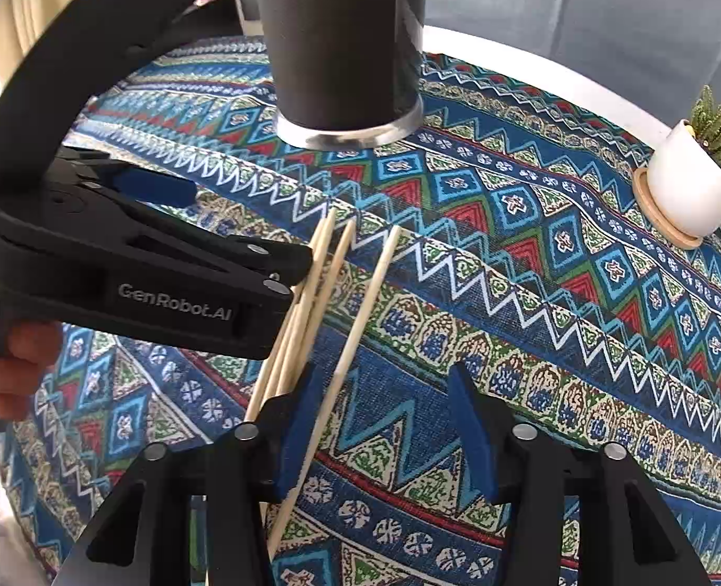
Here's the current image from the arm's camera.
### The spot at (323, 216) or the spot at (190, 77), which one's closer?
The spot at (323, 216) is closer to the camera.

### Identify the one closer to the camera: the round table near (538, 75) or the spot at (569, 124).
It's the spot at (569, 124).

### whats closer to the camera the spot at (527, 263) or the spot at (252, 274)
The nearer one is the spot at (252, 274).

### The spot at (423, 436) is how far from the camera?
Maybe 11.7 cm.

### how far the round table near (538, 75) from the spot at (190, 77)
The distance is about 44.3 cm.

### Find the distance between the spot at (199, 145) and the camera.
21.4 cm or so.

